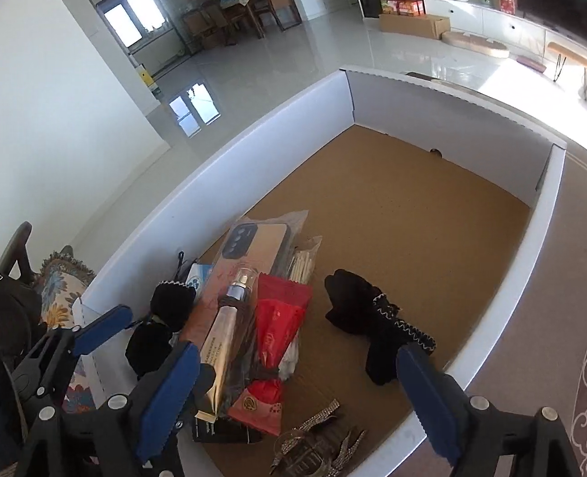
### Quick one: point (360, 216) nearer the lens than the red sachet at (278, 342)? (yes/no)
no

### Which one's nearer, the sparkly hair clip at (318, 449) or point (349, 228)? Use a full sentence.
Between point (349, 228) and the sparkly hair clip at (318, 449), the nearer to the camera turns out to be the sparkly hair clip at (318, 449).

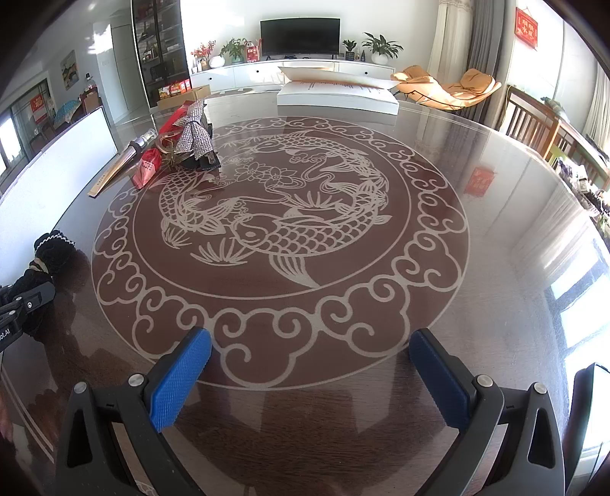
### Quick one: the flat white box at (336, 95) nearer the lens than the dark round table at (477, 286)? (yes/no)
no

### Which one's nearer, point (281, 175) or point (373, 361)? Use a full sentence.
Between point (373, 361) and point (281, 175), the nearer to the camera turns out to be point (373, 361).

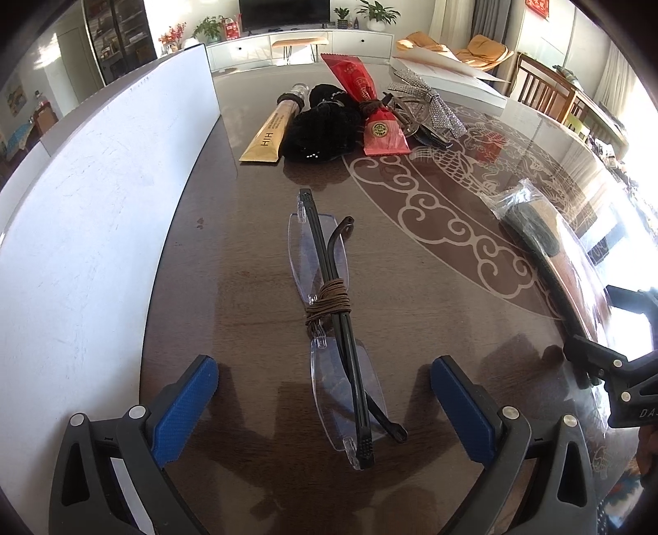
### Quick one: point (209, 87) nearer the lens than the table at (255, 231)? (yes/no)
no

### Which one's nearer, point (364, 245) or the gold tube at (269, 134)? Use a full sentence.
Between the gold tube at (269, 134) and point (364, 245), the nearer to the camera turns out to be point (364, 245).

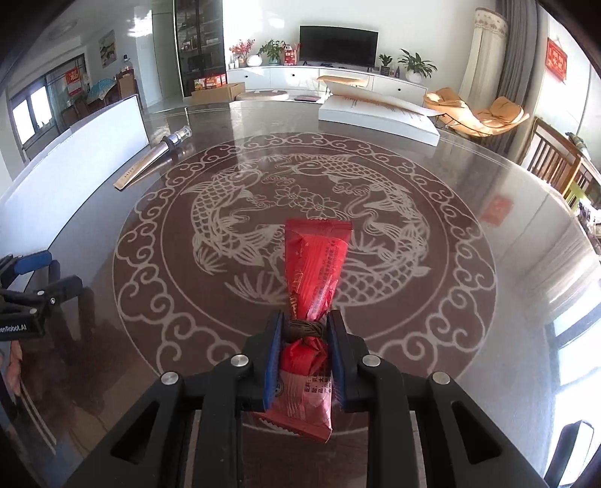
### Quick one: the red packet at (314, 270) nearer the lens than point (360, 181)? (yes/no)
yes

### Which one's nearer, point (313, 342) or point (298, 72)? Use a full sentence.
Between point (298, 72) and point (313, 342), the nearer to the camera turns out to be point (313, 342).

